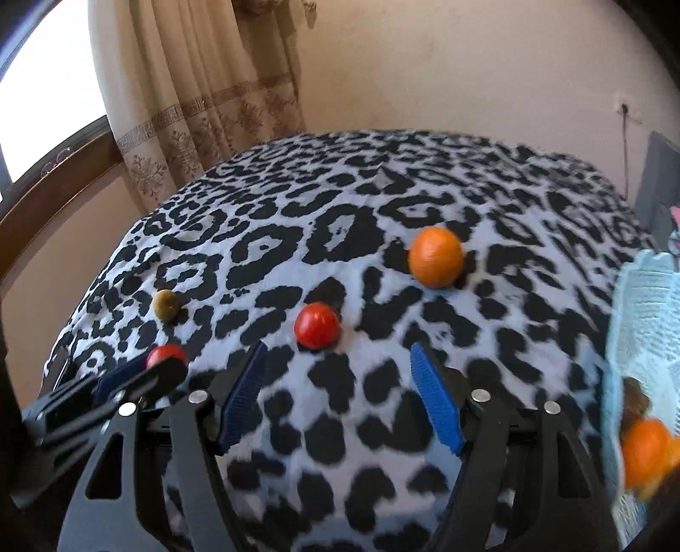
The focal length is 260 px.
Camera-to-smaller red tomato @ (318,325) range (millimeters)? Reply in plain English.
149 mm or so.
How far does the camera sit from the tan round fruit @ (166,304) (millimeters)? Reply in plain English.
Somewhere near 187 mm.
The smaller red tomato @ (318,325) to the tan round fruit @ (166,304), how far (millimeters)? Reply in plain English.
Just about 139 mm.
